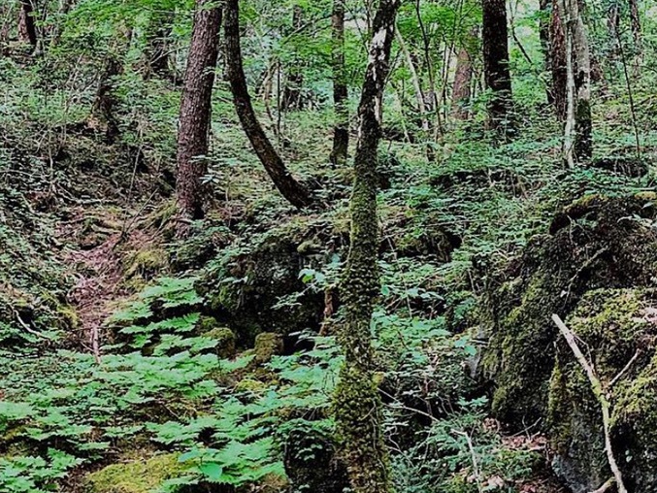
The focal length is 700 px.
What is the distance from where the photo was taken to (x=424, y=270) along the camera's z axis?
569cm

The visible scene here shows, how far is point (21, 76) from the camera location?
1171 cm

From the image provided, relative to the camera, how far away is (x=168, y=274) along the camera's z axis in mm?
8294

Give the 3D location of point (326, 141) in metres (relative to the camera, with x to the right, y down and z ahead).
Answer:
(-0.05, -2.13, 14.02)

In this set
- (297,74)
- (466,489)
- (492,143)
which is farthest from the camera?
(297,74)

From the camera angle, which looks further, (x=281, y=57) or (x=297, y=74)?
(x=297, y=74)

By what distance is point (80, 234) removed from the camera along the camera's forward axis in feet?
32.3

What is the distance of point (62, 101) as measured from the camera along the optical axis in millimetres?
11434

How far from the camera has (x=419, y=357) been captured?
431 cm

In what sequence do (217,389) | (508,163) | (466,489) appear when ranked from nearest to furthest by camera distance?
(466,489) < (217,389) < (508,163)

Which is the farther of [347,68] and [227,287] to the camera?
[347,68]

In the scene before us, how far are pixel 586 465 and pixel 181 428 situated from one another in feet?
9.01

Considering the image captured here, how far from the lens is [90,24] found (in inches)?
439

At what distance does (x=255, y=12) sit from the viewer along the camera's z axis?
11079 mm

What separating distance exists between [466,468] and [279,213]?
5.37m

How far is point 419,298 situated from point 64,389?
2.97 meters

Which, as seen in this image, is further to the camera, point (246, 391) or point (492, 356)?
point (246, 391)

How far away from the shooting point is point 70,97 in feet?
38.2

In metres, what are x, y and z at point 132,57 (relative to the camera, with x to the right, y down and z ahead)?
(-3.67, -3.53, 12.67)

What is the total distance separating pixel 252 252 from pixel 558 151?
3487 mm

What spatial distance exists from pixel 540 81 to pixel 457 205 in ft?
26.7

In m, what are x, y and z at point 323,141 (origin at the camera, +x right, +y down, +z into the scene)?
(-0.11, -2.12, 13.97)

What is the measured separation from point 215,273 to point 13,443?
316cm
